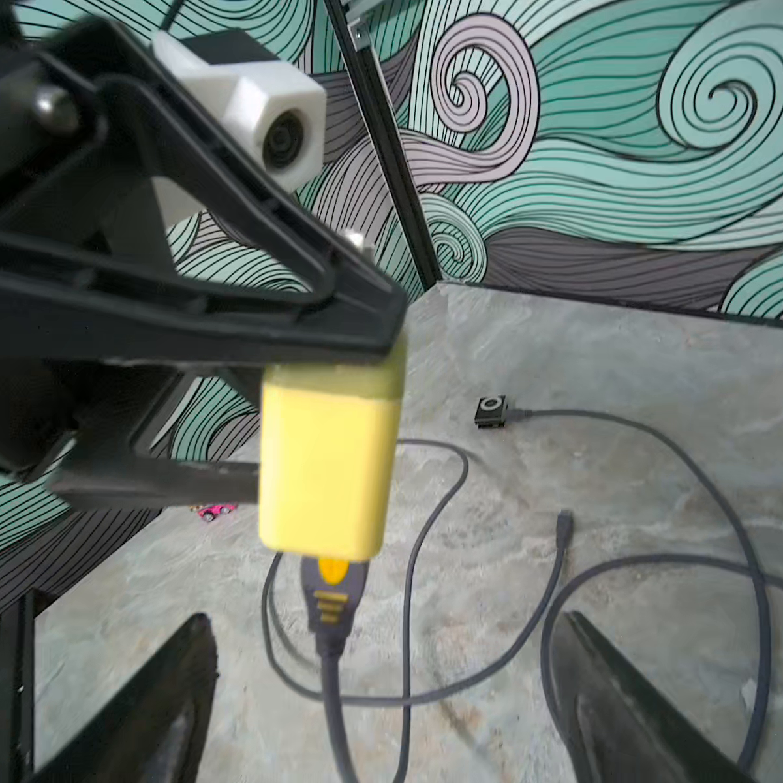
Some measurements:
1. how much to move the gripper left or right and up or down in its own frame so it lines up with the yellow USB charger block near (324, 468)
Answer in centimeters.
1.1 cm left, 3.6 cm up.
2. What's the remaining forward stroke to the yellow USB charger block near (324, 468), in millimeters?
8 mm.
